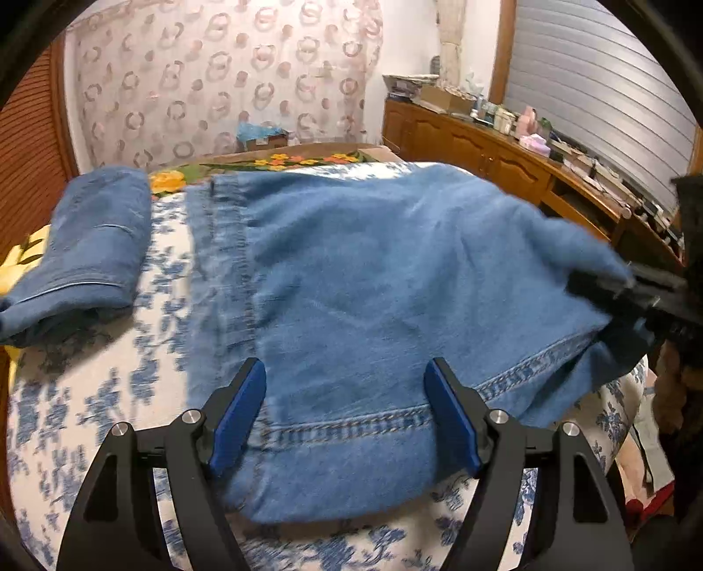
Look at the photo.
Roughly how far is the spot at pixel [508, 175] from the spot at pixel [343, 338] in the actual scene?
(1) 72.9 centimeters (2) 141.7 centimeters
(2)
From the camera, how far is the spot at pixel [259, 446]?
(1) 8.8 centimeters (2) 5.4 centimeters (3) 3.4 centimeters (4) 2.1 centimeters
(1)
Any idea how far the spot at pixel [362, 141] is from the spot at pixel [346, 84]?
(1) 50.2 centimeters (2) 15.1 centimeters (3) 91.4 centimeters (4) 27.5 centimeters
(1)
What's the distance to the spot at pixel [165, 487] from the camera position?
(1) 73.5 centimeters (2) 35.8 centimeters (3) 17.5 centimeters (4) 8.5 centimeters
(4)
What's the distance from my viewpoint to the spot at pixel [343, 338]?
(1) 8.0 centimeters (2) 18.5 centimeters (3) 5.2 centimeters (4) 12.2 centimeters
(4)
